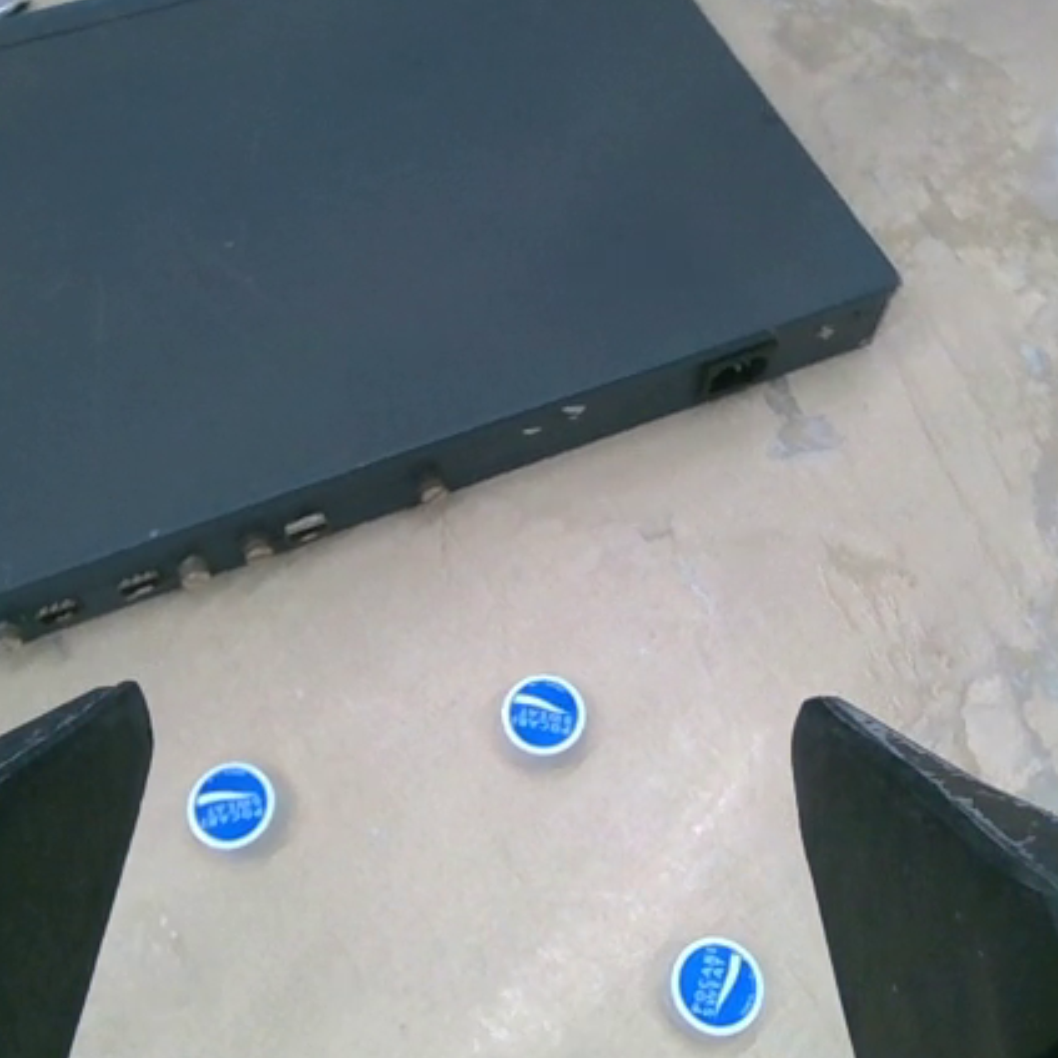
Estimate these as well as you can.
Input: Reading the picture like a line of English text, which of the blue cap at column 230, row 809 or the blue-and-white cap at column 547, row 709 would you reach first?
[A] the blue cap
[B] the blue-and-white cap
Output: A
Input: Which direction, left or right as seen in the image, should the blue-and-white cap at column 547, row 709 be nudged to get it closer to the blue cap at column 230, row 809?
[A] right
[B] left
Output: B
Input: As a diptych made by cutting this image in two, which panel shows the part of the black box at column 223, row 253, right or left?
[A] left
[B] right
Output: A
